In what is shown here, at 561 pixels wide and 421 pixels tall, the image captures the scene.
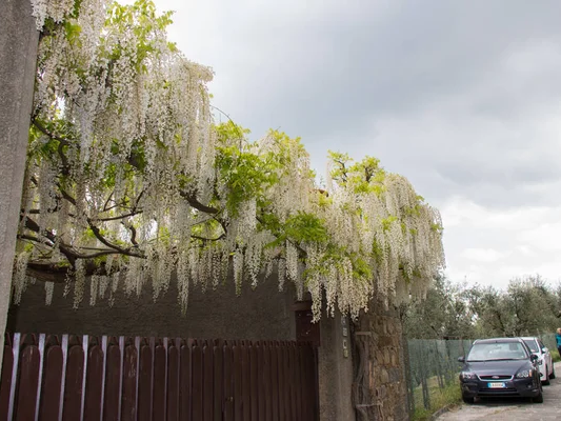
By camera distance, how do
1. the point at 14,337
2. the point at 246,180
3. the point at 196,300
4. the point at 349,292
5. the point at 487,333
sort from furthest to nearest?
the point at 487,333 → the point at 196,300 → the point at 349,292 → the point at 246,180 → the point at 14,337

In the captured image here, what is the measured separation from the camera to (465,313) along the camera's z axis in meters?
25.6

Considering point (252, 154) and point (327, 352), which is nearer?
point (252, 154)

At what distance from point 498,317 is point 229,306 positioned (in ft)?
81.5

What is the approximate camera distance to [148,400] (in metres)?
3.11

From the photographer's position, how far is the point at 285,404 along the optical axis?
16.0 feet

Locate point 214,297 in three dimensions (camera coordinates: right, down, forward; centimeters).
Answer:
(-103, 134, 728)

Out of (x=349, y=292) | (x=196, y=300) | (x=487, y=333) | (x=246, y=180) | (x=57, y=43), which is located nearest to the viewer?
(x=57, y=43)

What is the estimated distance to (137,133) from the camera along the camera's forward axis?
3.42m

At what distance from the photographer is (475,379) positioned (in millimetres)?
10323

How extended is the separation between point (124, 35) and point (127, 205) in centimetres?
271

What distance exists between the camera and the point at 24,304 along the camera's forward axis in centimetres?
878

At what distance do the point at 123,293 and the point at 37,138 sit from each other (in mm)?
4827

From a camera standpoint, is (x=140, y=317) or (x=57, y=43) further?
(x=140, y=317)

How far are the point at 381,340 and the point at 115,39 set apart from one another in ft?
18.0

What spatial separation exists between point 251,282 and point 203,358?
3.29 meters

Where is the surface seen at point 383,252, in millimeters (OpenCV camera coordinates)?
(1352, 545, 6190)

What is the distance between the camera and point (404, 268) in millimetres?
6956

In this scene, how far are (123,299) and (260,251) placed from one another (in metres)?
3.59

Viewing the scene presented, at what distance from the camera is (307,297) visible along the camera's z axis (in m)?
5.90

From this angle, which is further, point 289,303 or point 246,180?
point 289,303

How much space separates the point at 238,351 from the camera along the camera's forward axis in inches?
168

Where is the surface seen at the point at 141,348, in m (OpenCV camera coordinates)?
(-0.94, 0.93, 3.16)
